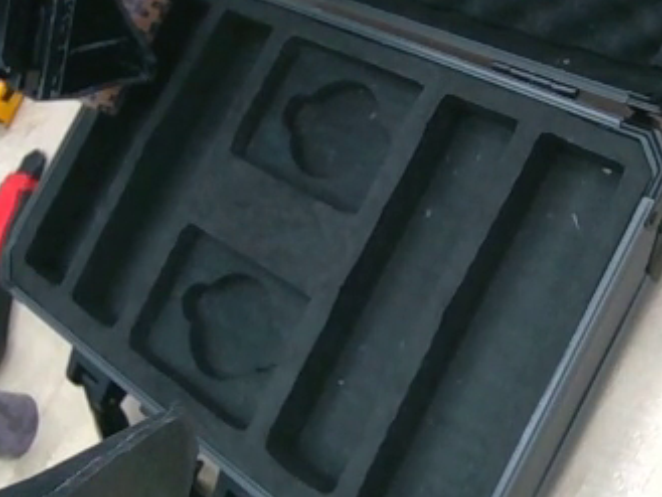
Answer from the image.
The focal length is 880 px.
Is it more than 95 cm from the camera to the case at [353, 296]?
Nope

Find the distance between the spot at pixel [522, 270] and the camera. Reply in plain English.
The z-distance from the camera to the spot at pixel [522, 270] is 36.2 cm.

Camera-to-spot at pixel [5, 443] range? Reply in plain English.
In camera coordinates, the spot at pixel [5, 443] has a depth of 54.3 cm.

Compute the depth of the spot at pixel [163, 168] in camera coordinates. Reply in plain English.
Measured from the camera, the spot at pixel [163, 168] is 48.7 cm away.

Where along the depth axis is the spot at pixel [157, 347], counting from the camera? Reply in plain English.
The range from the camera to the spot at pixel [157, 347] is 45.3 cm.

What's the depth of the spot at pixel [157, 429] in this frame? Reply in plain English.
The camera is separated from the spot at pixel [157, 429] by 13.4 cm.

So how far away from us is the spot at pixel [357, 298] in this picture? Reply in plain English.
In camera coordinates, the spot at pixel [357, 298] has a depth of 39.3 cm.

